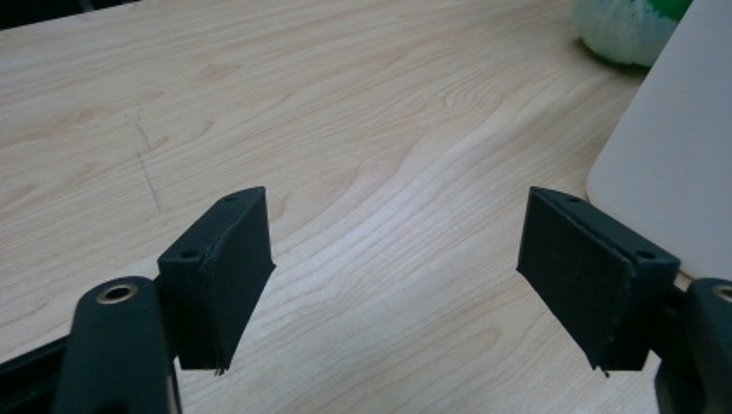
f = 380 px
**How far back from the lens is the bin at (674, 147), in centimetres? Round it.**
17

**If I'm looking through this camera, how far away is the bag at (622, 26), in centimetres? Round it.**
30

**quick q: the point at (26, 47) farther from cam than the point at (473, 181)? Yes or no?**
yes

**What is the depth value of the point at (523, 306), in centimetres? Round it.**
19

